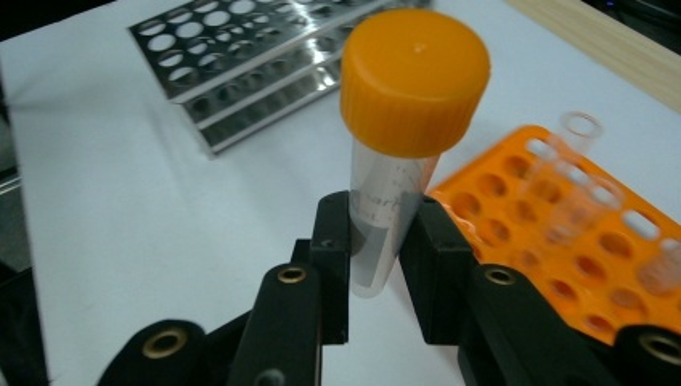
Prompt: Depth estimate for the orange rack @ column 562, row 242, please.
1) 29.1 cm
2) 19.2 cm
3) 43.9 cm
4) 12.7 cm
Response: 2

Prompt: what depth is point column 267, row 237 at
1) 26.1 cm
2) 17.7 cm
3) 12.0 cm
Response: 1

Prompt: How far away does point column 161, row 49 sit from the point where this was shot?
1) 26.4 cm
2) 40.1 cm
Response: 1

Prompt: How far from the camera would you say point column 204, row 275 is?
1) 13.4 cm
2) 25.0 cm
3) 87.0 cm
4) 46.6 cm
Response: 2

Prompt: Depth to the white table @ column 161, row 242, please.
1) 26.6 cm
2) 17.3 cm
Response: 1

Prompt: Is the separation between point column 195, row 123 and the camera under 60 cm?
1) Yes
2) No
Response: 1

Prompt: Roughly how far is point column 204, row 275 from the white table @ column 161, row 242 in the actual scene?
1) 4.8 cm
2) 14.0 cm
3) 9.8 cm
4) 6.9 cm
Response: 1

Prompt: Quick one: depth of point column 193, row 150?
1) 61.2 cm
2) 43.4 cm
3) 30.8 cm
4) 86.3 cm
Response: 3

